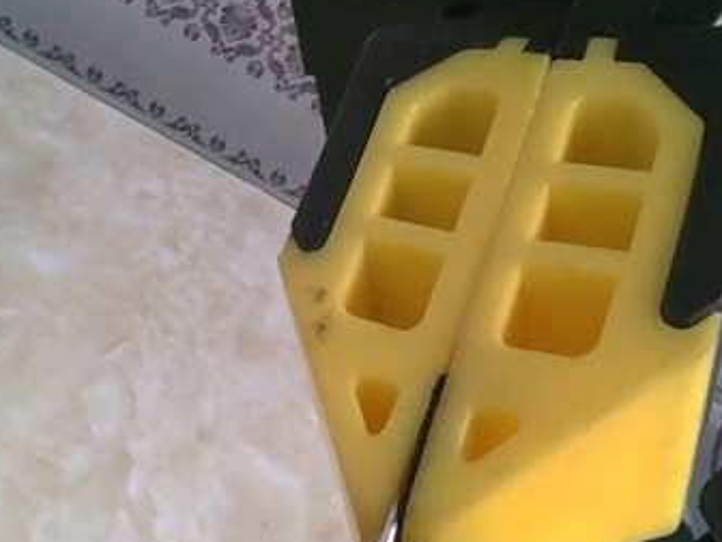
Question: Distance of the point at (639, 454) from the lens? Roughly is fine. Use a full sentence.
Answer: The range from the camera to the point at (639, 454) is 89 mm.

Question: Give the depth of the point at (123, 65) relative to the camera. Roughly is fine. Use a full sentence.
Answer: From the viewpoint of this photo, the point at (123, 65) is 709 mm away.

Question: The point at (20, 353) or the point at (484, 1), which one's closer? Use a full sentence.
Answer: Comparing the point at (484, 1) and the point at (20, 353), the smaller distance from the camera belongs to the point at (484, 1).

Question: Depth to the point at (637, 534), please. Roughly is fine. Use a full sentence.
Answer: The camera sees the point at (637, 534) at a depth of 99 mm.

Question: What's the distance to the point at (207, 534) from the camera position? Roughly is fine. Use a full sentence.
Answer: Seen from the camera, the point at (207, 534) lies at a depth of 402 mm.

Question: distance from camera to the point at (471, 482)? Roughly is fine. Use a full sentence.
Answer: Seen from the camera, the point at (471, 482) lies at a depth of 85 mm.

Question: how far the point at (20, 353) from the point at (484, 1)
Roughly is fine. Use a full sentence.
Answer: Measured in 3D, the distance from the point at (20, 353) to the point at (484, 1) is 363 mm.

